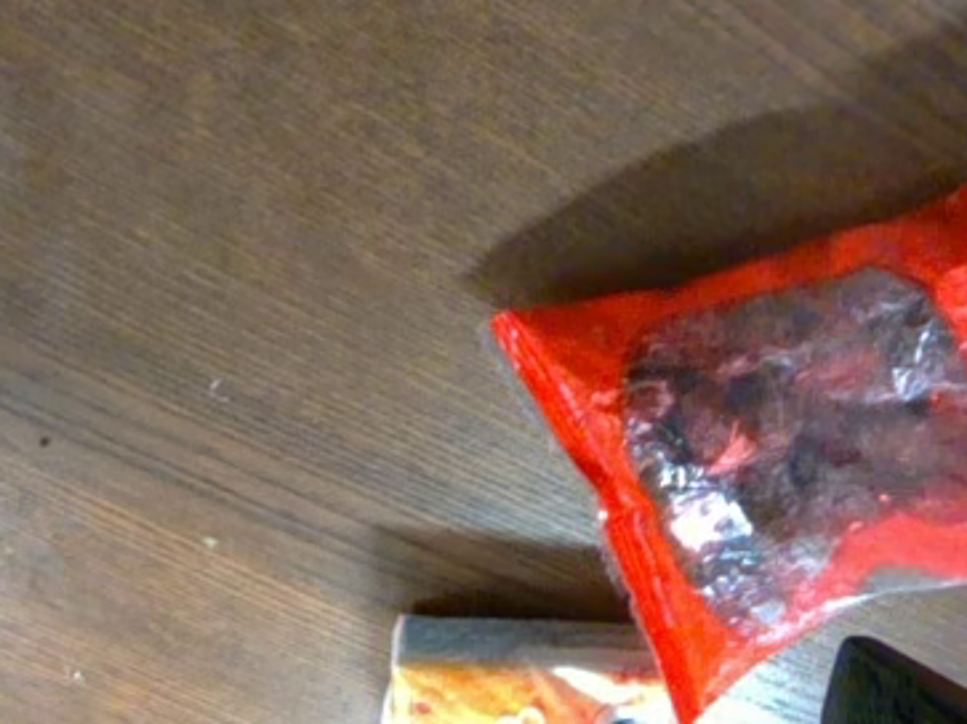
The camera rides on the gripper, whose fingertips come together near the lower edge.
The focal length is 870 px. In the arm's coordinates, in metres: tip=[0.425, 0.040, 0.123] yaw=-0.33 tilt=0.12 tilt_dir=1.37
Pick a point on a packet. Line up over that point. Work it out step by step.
Packet: pixel (917, 408)
Going straight down, the gripper lands at: (412, 348)
Offset right in the image ≈ 0.108 m
Offset up in the image ≈ 0.000 m
Image right, in the arm's axes = (cos(yaw), sin(yaw)) = (cos(-0.33), sin(-0.33)) = (0.946, -0.324)
Image up, in the arm's axes = (-sin(yaw), cos(yaw)) = (0.324, 0.946)
Move = offset right · image right + offset up · image up = 0.108 · (0.946, -0.324) + 0.000 · (0.324, 0.946) = (0.102, -0.035) m
New position = tip + move = (0.425, 0.040) + (0.102, -0.035) = (0.527, 0.005) m
Length of the move = √(0.102² + (-0.035)²) = 0.108 m
Lined up already (within 0.02 m)? 0.108 ≥ 0.02, so no
